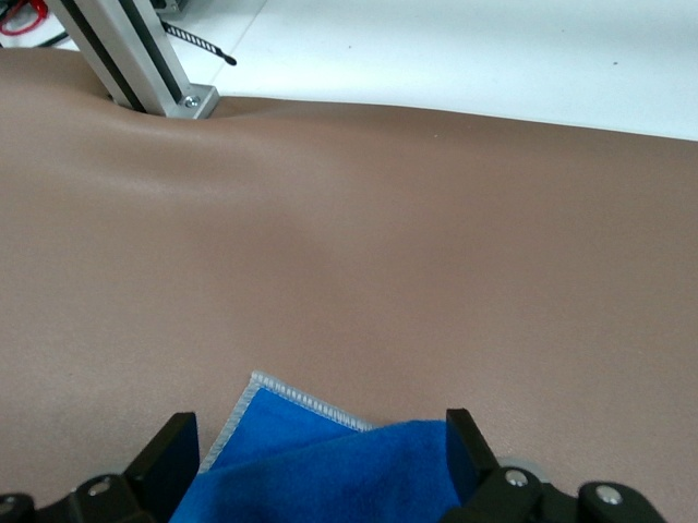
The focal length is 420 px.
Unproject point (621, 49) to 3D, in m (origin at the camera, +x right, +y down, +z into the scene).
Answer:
(0.199, -0.158, 0.309)

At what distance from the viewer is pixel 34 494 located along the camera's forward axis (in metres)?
0.190

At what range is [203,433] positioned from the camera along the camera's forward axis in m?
0.196

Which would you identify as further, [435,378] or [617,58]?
[617,58]

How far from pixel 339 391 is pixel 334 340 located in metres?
0.026

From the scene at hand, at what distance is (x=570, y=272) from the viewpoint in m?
0.219

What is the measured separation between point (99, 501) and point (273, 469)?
0.077 metres

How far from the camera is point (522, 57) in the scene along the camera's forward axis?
1.038 feet

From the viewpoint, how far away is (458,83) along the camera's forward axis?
31.0cm

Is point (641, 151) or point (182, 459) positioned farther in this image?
point (641, 151)

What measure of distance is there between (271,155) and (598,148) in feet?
0.670

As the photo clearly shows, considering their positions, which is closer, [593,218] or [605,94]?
[593,218]

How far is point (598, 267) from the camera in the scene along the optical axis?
0.219 m

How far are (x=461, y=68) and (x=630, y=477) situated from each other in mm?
279

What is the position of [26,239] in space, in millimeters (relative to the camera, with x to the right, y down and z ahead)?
(-204, -15, 262)

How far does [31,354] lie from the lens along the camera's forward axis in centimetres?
22.4

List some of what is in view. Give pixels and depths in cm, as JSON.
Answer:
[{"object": "metal post", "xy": [131, 55], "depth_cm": 25.5}]

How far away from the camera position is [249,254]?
243 mm
